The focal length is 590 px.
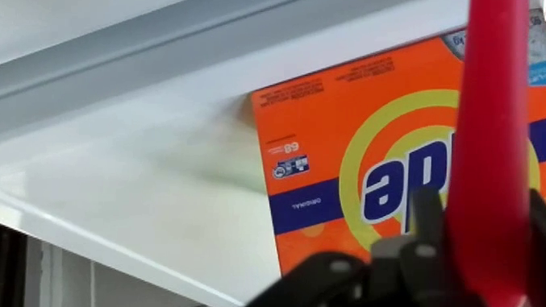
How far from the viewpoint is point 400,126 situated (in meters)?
0.40

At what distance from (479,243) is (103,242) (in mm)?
574

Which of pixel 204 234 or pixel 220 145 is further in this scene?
pixel 204 234

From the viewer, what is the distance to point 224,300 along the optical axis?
0.93 meters

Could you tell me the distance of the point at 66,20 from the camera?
1.197 feet

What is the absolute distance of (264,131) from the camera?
1.422ft

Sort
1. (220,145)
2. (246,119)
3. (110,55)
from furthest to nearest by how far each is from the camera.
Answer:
(220,145) → (246,119) → (110,55)

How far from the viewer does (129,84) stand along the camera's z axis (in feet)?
1.45

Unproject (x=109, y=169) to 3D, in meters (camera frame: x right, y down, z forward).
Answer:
(-0.136, 0.014, 0.530)

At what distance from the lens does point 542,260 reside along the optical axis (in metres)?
0.13

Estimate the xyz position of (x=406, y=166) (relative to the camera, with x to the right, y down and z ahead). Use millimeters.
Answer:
(89, 9, 388)

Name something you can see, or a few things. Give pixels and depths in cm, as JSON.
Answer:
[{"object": "spoon", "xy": [497, 64], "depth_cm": 14.5}]

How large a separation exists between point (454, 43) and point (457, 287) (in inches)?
13.14

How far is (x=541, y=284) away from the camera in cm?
13.1

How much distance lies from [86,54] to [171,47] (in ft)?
0.22

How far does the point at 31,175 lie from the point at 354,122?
27.4cm

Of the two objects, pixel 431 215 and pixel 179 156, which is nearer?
pixel 431 215

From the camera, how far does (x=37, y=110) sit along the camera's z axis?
46.4 centimetres
